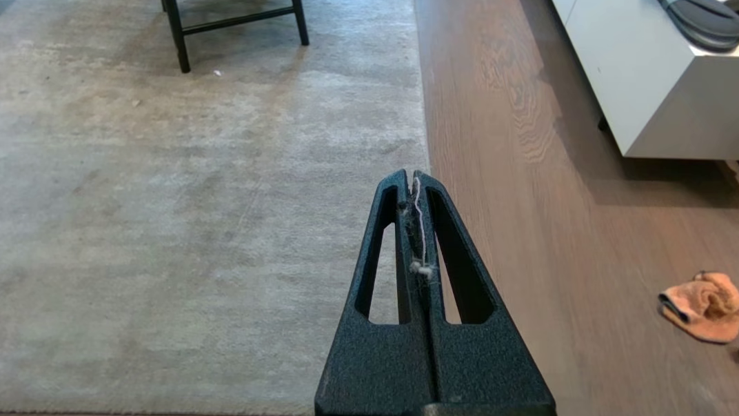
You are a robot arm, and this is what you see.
Tell me the distance between the surface at x=117, y=85 and the cloth seen at x=702, y=305.
A) 8 feet
B) 5 feet
B
Tell me the distance between the surface at x=138, y=414 and the surface at x=49, y=81.
A) 4 feet
B) 2 feet
A
Tell me the distance between the surface at x=271, y=53 and the surface at x=440, y=105.
A) 2 feet
B) 6 feet
C) 3 feet
A
Tell me the distance between the surface at x=69, y=72 and the surface at x=704, y=296.
A) 6 feet
B) 28 feet
C) 17 feet
D) 10 feet
A
Could you estimate how far the cloth seen at x=702, y=305 is from the camera?
A) 5 feet
B) 3 feet
C) 2 feet
B
What's the depth to the surface at x=704, y=296?
A) 2 feet
B) 3 feet
C) 5 feet
B
